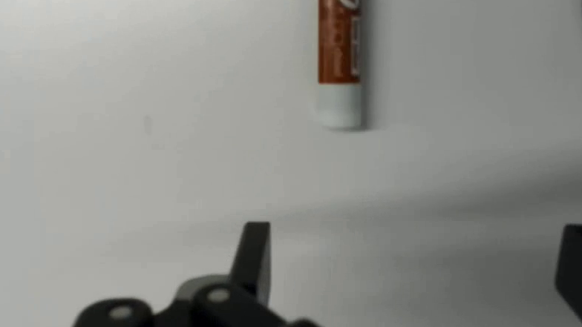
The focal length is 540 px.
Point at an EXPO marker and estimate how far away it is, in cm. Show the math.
Pixel: (340, 19)
Edges: (318, 21), (360, 21)
Apparent size = 360 − 318 = 42 px
True size ≈ 1.6 cm
Distance = focal length × true size ÷ apparent size = 540 × 1.6 ÷ 42 = 20.6 cm
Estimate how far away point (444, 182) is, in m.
0.229
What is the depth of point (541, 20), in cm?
20.8
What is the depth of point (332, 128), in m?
0.228
